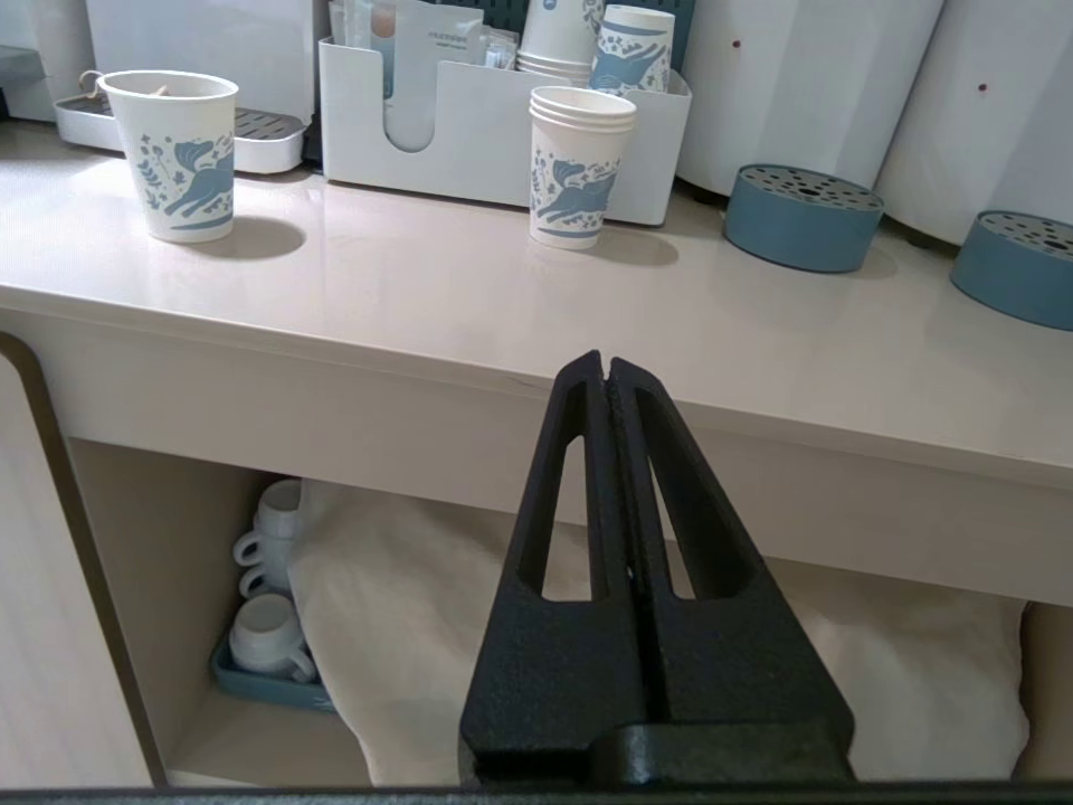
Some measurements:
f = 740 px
| the small squat white ceramic cup at column 584, row 121 breadth | 6.0 cm. |
| camera depth of the small squat white ceramic cup at column 584, row 121 | 48.4 cm. |
| length estimate for the small squat white ceramic cup at column 584, row 121 | 11.0 cm. |
